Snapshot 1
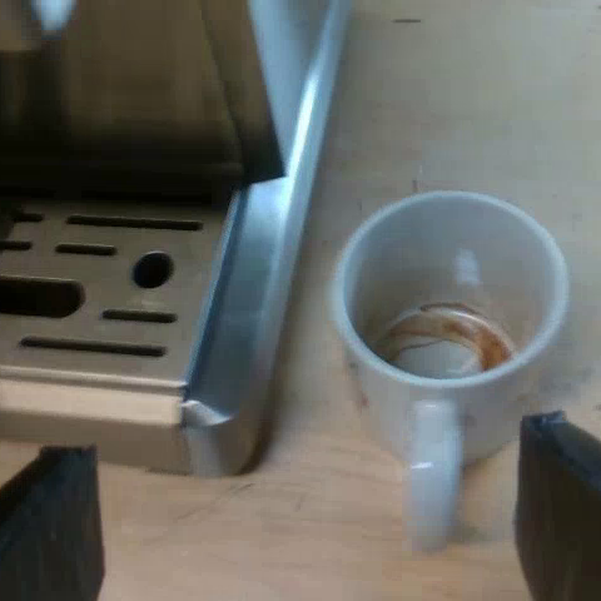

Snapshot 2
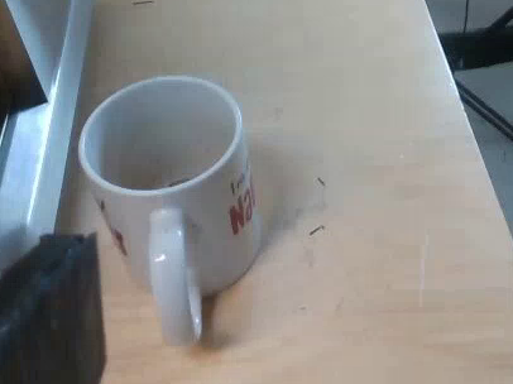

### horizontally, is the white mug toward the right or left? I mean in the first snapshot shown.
right

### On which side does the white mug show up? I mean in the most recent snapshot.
left

